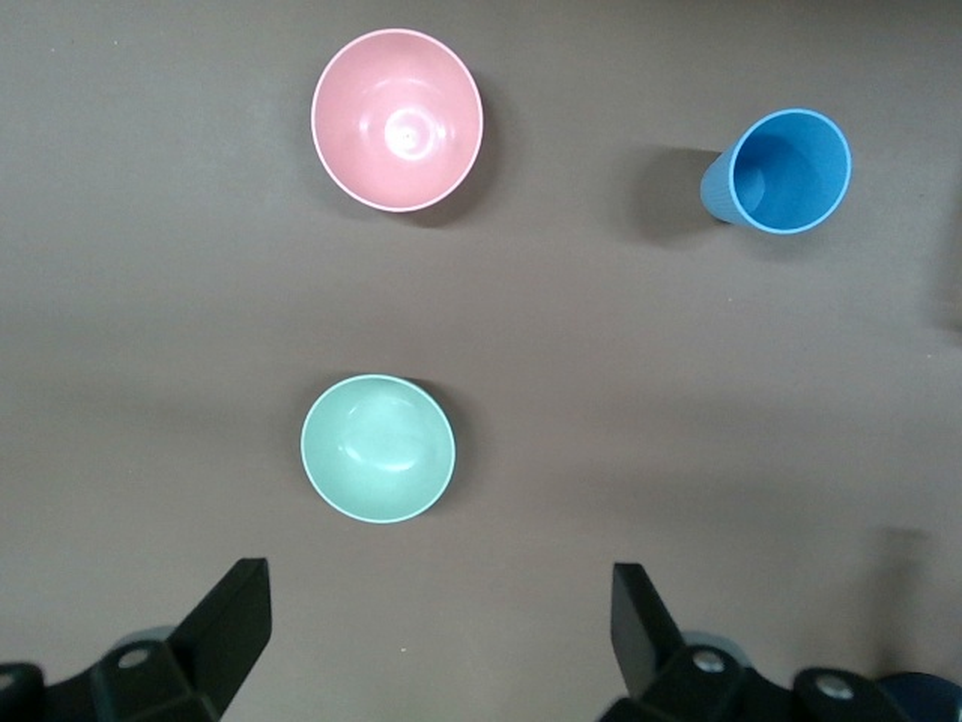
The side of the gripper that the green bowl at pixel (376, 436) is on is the left.
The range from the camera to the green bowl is twenty-two inches.
